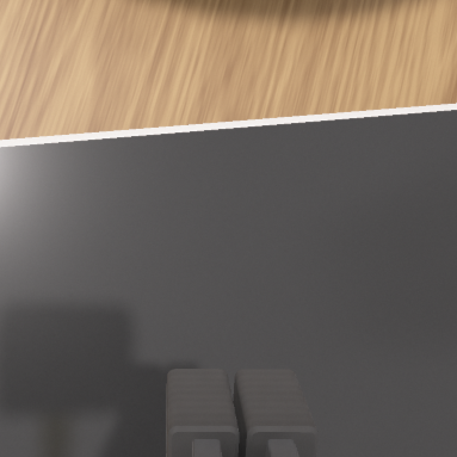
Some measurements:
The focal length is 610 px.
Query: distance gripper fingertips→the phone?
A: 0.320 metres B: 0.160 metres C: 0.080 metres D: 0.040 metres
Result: D
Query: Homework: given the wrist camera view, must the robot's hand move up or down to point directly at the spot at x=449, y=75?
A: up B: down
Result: A
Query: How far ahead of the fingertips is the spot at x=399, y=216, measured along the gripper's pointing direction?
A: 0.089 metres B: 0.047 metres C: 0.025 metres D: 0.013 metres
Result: B
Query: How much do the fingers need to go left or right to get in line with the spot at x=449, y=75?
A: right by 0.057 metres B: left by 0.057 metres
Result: A
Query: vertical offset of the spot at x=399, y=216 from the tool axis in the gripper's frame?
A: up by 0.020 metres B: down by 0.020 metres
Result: A
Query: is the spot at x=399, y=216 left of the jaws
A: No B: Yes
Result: A
